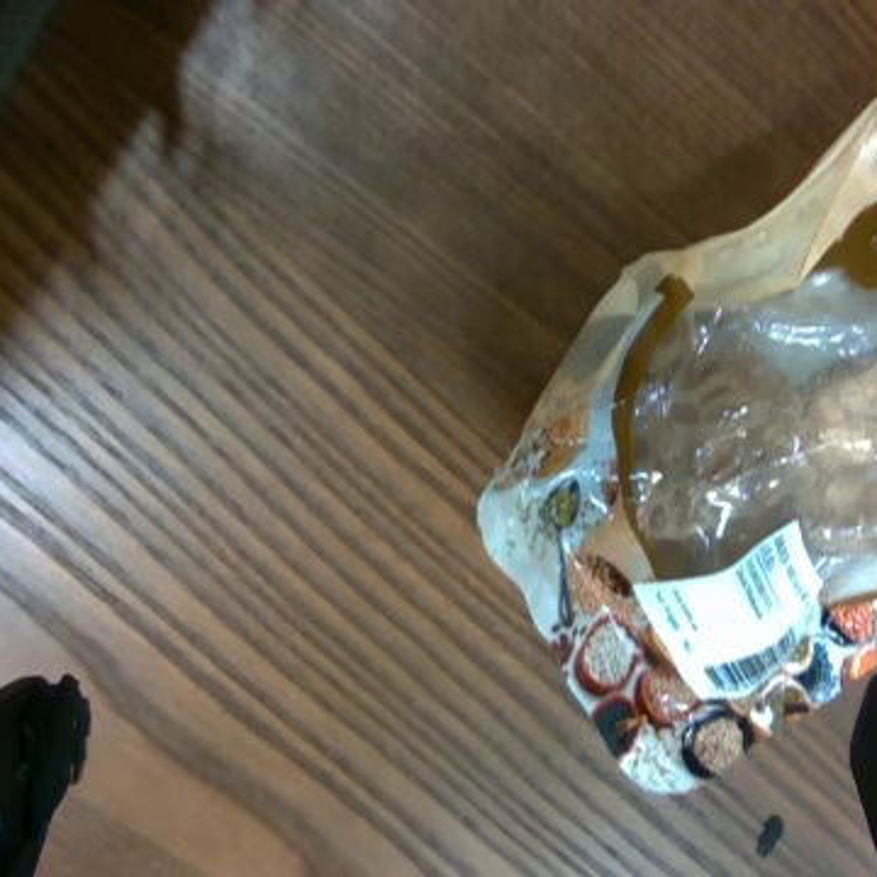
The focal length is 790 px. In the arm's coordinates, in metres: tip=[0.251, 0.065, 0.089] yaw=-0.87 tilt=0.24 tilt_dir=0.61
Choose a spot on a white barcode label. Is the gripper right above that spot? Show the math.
White barcode label: at (729, 617)
Spot straight below the gripper: (451, 482)
Offset right in the image ≈ 0.063 m
Offset up in the image ≈ -0.024 m
Image right, in the arm's axes = (cos(yaw), sin(yaw)) = (cos(-0.87), sin(-0.87)) = (0.645, -0.764)
Image up, in the arm's axes = (-sin(yaw), cos(yaw)) = (0.764, 0.645)
Move = offset right * image right + offset up * image up = 0.063 * (0.645, -0.764) + (-0.024) * (0.764, 0.645) = (0.022, -0.064) m
Target = tip + move = (0.251, 0.065) + (0.022, -0.064) = (0.273, 0.001) m
Length of the move = sqrt(0.022^2 + (-0.064)^2) = 0.068 m
Lined up (within 0.02 m)? 0.068 >= 0.02, so no
